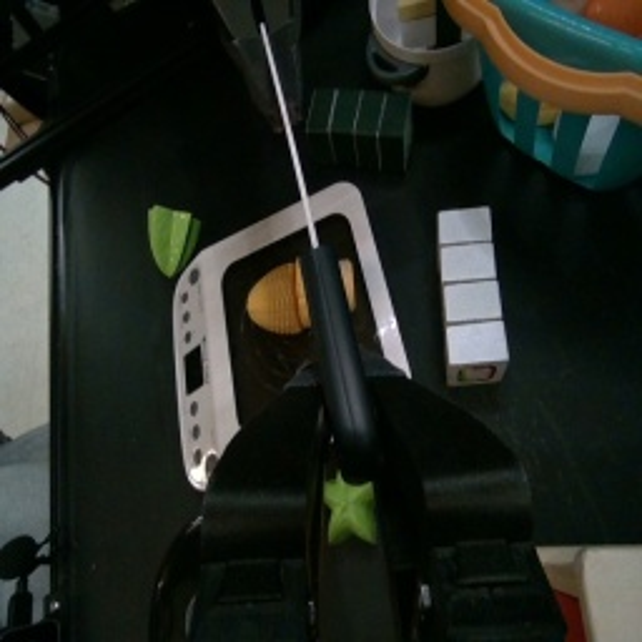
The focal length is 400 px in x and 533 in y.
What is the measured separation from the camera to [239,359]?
30.8 cm

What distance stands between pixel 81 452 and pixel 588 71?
42.5 centimetres

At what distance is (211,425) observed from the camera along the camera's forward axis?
29.8 cm

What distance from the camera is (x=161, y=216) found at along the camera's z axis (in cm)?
36.6

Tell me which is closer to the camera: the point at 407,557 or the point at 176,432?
the point at 407,557

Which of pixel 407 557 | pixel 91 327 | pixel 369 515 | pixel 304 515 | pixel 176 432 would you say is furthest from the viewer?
pixel 91 327

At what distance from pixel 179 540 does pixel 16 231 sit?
178.7cm

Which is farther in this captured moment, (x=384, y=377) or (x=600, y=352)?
(x=600, y=352)

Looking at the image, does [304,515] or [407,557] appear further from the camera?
[407,557]

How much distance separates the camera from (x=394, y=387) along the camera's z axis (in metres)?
0.108

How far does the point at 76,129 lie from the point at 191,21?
0.563 ft

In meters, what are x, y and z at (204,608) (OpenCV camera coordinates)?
(-0.020, 0.037, 0.067)

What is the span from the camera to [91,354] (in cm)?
38.0

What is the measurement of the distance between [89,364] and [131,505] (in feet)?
0.397

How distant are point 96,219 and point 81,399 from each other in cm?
16.3

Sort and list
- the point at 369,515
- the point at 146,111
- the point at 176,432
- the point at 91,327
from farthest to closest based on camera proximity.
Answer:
1. the point at 146,111
2. the point at 91,327
3. the point at 176,432
4. the point at 369,515

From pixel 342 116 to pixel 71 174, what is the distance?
34.9 centimetres

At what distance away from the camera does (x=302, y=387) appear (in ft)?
0.363

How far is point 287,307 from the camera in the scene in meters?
0.276

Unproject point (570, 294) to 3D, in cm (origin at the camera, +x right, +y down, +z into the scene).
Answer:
(18.4, -1.6, 28.7)

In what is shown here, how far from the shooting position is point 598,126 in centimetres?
25.0

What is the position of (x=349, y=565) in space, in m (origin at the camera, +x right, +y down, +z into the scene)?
(0.020, 0.124, 0.267)

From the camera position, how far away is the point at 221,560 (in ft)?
0.233
